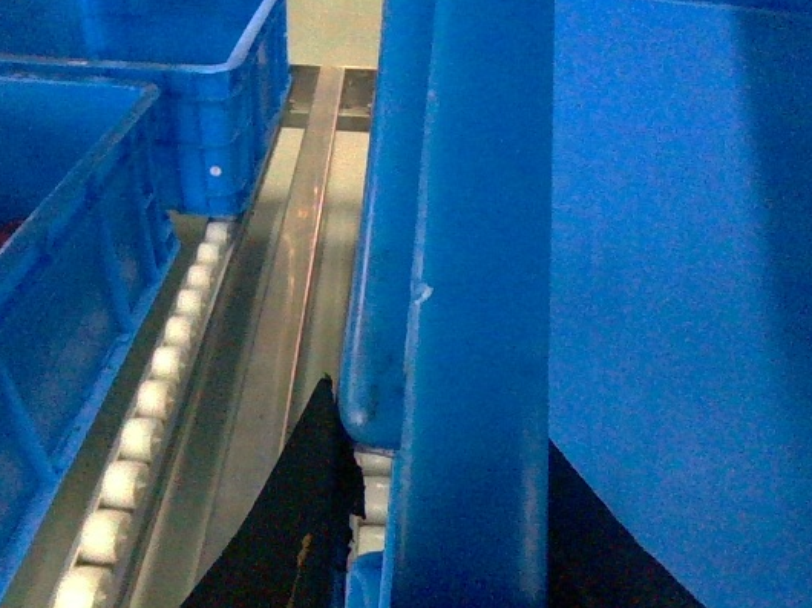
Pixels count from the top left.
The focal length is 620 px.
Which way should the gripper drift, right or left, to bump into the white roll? left
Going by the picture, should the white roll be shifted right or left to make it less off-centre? right
